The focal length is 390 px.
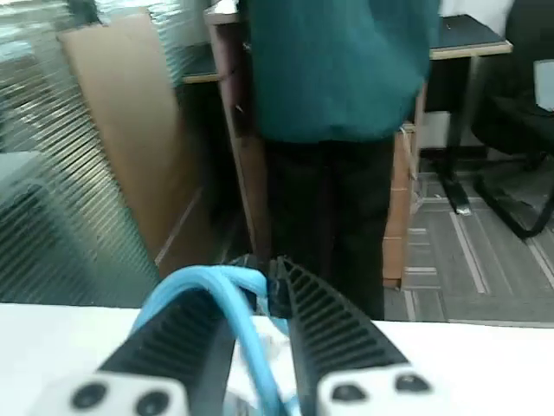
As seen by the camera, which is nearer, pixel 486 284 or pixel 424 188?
pixel 486 284

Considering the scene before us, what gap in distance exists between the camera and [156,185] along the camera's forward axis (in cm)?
138.1

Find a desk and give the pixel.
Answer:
(450, 39)

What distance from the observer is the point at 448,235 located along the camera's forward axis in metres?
1.657

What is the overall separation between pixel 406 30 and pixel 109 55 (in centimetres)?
86.0

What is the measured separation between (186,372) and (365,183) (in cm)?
87.1

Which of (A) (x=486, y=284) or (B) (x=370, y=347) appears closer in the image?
(B) (x=370, y=347)

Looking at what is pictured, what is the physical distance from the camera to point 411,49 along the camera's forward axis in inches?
29.18

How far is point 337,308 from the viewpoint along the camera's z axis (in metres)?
0.107

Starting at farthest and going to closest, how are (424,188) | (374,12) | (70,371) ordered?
1. (424,188)
2. (374,12)
3. (70,371)

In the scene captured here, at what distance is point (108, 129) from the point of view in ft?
3.759

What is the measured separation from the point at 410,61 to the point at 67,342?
723mm

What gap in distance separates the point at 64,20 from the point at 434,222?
1.530 meters

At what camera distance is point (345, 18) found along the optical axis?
2.240ft

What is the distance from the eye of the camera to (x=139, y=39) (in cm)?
129.3

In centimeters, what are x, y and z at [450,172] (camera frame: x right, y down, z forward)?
(85.2, -18.7, 201.9)

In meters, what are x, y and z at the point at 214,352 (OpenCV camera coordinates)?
(-0.018, 0.036, 0.098)

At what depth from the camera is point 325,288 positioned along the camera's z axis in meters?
0.114
